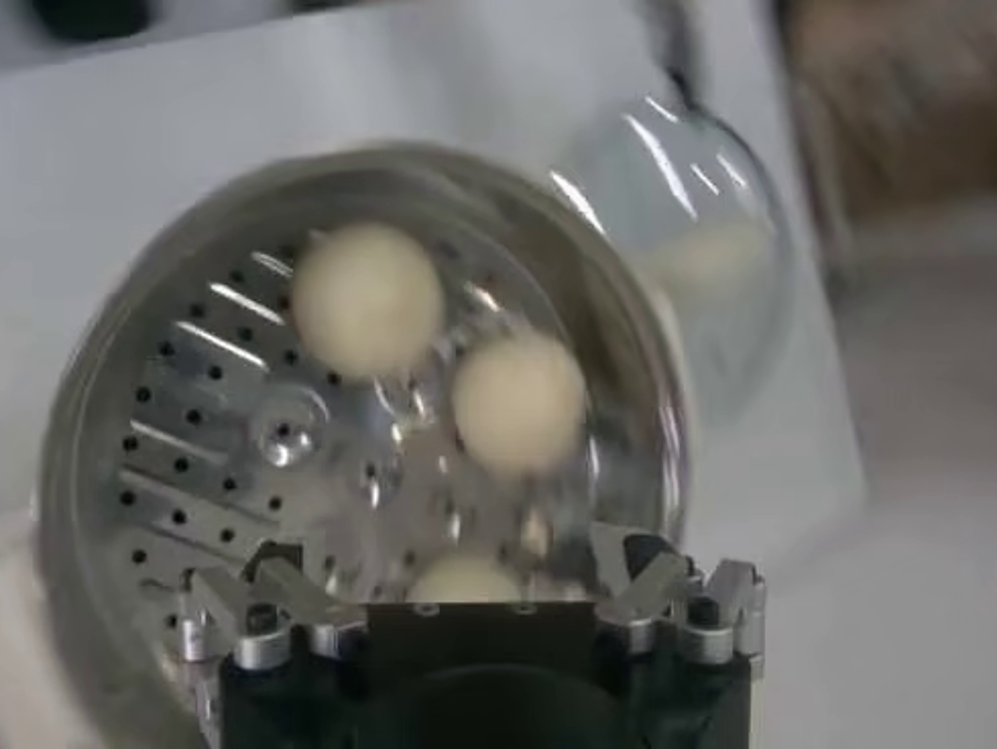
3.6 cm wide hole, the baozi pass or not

nope

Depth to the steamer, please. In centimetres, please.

31.2 cm

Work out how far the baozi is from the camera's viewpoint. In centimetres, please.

30.5 cm

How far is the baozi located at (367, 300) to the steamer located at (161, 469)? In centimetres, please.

12.4 cm

